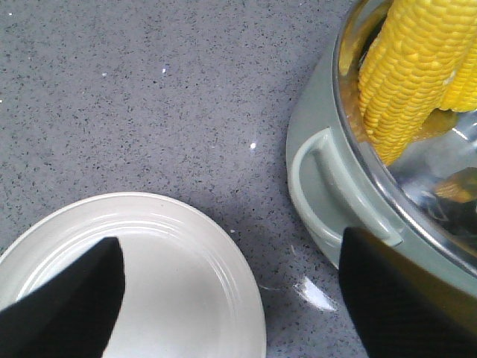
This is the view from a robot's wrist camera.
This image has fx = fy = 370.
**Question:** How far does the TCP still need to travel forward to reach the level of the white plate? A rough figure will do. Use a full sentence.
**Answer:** The forward offset of the white plate from the gripper's fingertips along the gripper's axis is 12 cm.

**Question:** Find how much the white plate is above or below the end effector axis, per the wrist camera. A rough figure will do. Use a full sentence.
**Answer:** Looking through the wrist camera, the vertical separation between the gripper's forward line and the white plate is 13 cm down.

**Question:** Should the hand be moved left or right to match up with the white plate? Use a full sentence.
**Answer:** With respect to the fingers, the white plate is located on the left.

